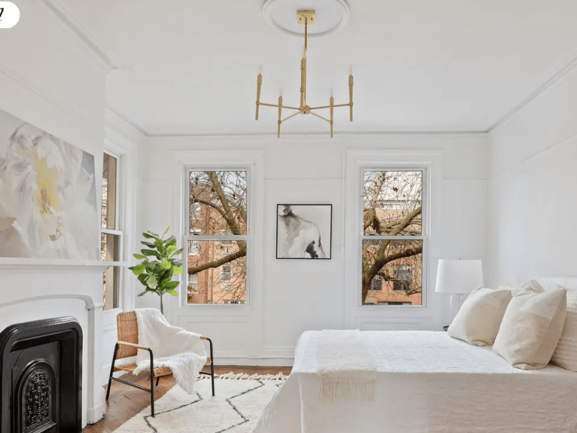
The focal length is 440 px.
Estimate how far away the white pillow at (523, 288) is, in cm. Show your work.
Edges: (496, 289), (540, 283)
Real span ≈ 32.6 cm
Apparent span = √((540 - 496)² + (289 - 283)²) = 44 px
Depth = focal length × real span / apparent span = 440 × 32.6 / 44 = 326.0 cm
